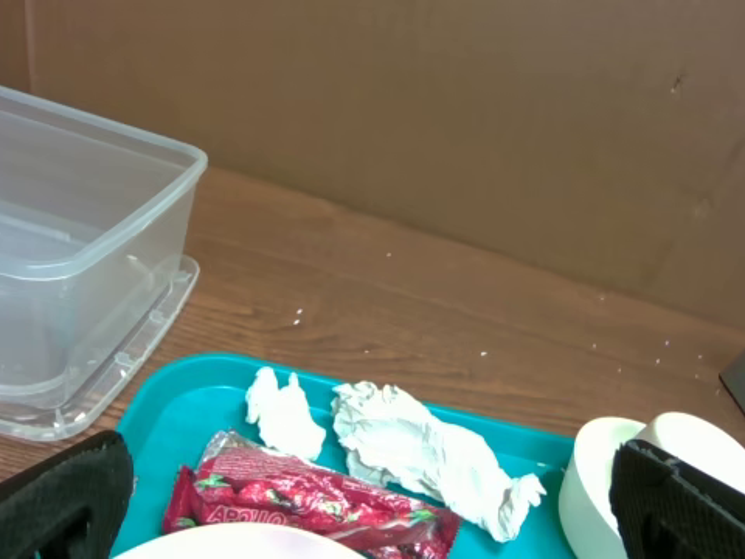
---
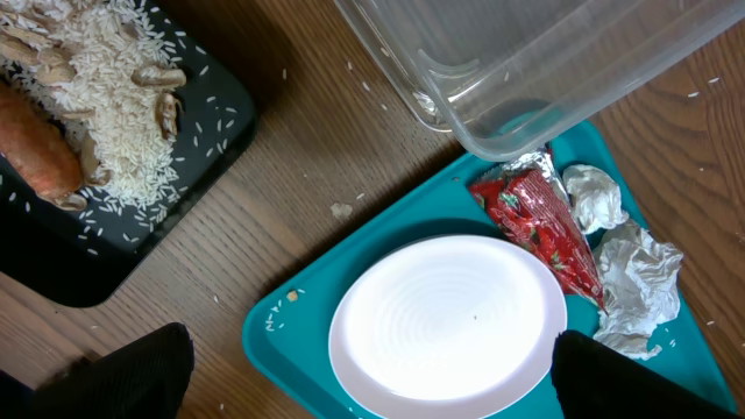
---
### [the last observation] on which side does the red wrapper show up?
right

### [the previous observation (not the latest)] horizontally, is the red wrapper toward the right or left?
left

